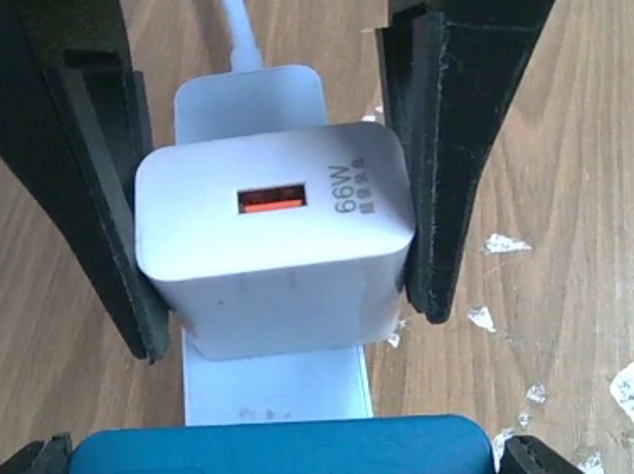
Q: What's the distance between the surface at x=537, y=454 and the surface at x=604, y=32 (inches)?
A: 7.6 inches
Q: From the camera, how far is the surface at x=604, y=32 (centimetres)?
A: 23.3 centimetres
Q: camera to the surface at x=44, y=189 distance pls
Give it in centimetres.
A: 10.3 centimetres
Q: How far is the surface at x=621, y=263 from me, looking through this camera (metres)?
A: 0.196 metres
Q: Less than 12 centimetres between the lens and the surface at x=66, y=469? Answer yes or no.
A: yes
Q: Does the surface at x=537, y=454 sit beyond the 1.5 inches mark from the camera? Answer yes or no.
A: yes
